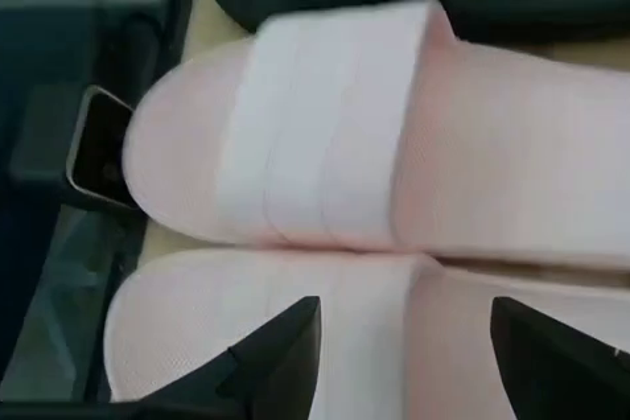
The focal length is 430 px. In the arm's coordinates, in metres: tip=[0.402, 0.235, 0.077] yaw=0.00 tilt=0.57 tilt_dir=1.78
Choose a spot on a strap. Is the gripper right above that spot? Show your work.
Strap: at (311, 152)
Spot straight below the gripper: (408, 318)
Offset right in the image ≈ -0.033 m
Offset up in the image ≈ 0.057 m
Image right, in the arm's axes = (cos(yaw), sin(yaw)) = (cos(0.00), sin(0.00)) = (1.000, 0.000)
Image up, in the arm's axes = (-sin(yaw), cos(yaw)) = (0.000, 1.000)
Move = offset right × image right + offset up × image up = -0.033 × (1.000, 0.000) + 0.057 × (0.000, 1.000) = (-0.033, 0.057) m
Goal = tip + move = (0.402, 0.235) + (-0.033, 0.057) = (0.369, 0.292) m
Distance to move = √((-0.033)² + 0.057²) = 0.066 m
Lined up (within 0.02 m)? 0.066 ≥ 0.02, so no
